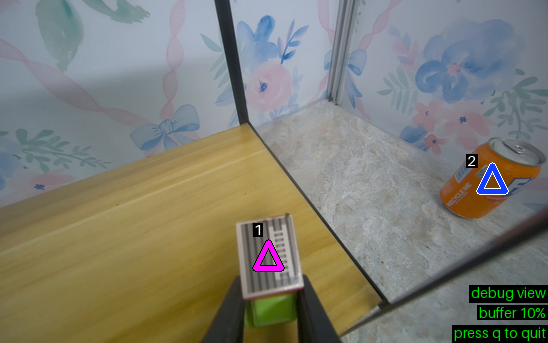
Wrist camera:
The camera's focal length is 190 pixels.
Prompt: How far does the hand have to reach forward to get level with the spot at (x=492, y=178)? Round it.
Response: Approx. 17 centimeters

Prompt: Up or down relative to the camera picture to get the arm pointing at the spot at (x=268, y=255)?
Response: Up

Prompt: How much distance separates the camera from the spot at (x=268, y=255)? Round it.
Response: Approx. 8 centimeters

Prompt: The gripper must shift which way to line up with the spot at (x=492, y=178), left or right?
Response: Right

